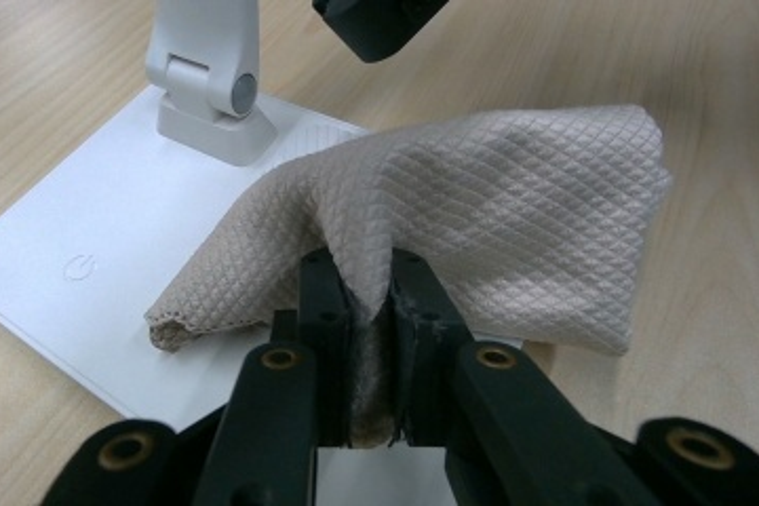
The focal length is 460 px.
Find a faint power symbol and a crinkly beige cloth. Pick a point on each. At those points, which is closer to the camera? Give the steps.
Faint power symbol: pixel (79, 268), depth ≈ 14.5 cm
Crinkly beige cloth: pixel (517, 195), depth ≈ 8.9 cm
Comparison: 8.9 < 14.5
Closer: crinkly beige cloth
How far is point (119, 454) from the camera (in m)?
0.057
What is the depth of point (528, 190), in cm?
8.9
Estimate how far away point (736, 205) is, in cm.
16.1
